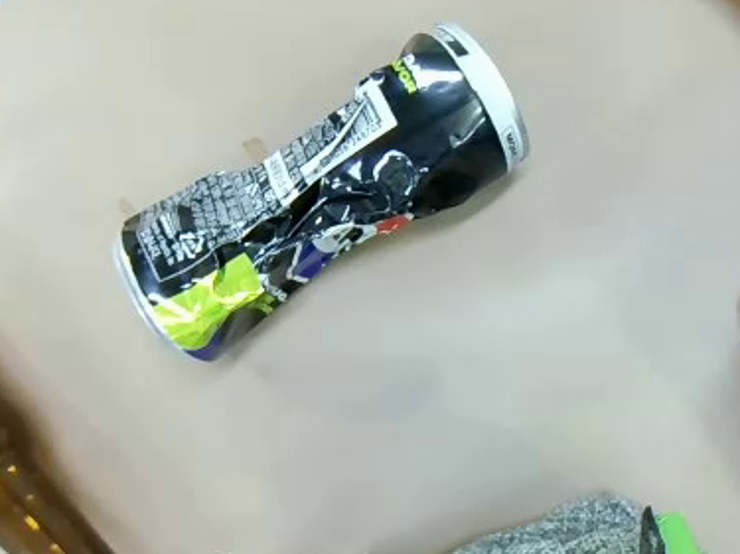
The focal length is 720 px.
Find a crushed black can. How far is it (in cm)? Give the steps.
Pixel: (431, 127)
Endpoints: (140, 311), (502, 78)
Size in the image = sqrt((502 - 140)^2 + (311 - 78)^2) = 431 px
True size: about 13.0 cm
Depth = focal length * true size / size in the image = 720 * 13.0 / 431 = 21.7 cm
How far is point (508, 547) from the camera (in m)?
0.197
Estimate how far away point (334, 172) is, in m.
0.213
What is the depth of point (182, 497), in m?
0.255
